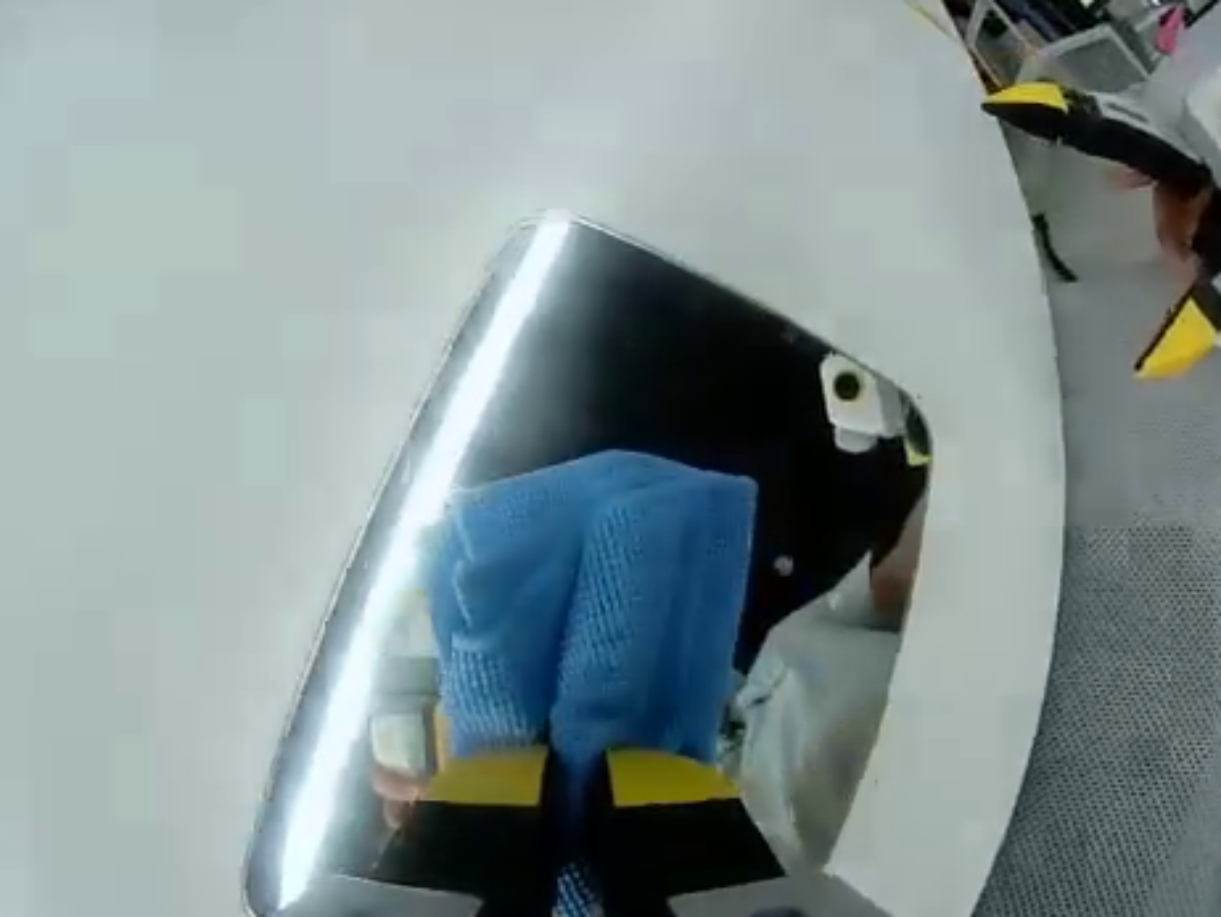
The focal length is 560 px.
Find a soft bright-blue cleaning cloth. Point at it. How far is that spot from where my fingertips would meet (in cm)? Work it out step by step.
Where the fingertips would meet: pixel (549, 732), depth ~ 12.4 cm
Soft bright-blue cleaning cloth: pixel (585, 585), depth ~ 11.5 cm
Forward = object depth - fingertip depth = 11.5 - 12.4 = -0.9 cm
Right of the fingertips ~ 0.8 cm
Down from the fingertips ~ -3.6 cm
Distance = sqrt(forward**2 + right**2 + down**2) = sqrt((-0.9)**2 + 0.8**2 + (-3.6)**2) = 3.8 cm
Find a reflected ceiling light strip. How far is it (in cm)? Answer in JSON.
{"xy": [392, 580], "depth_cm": 13.5}
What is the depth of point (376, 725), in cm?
12.5
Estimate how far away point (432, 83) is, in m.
0.167
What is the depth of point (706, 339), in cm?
16.4
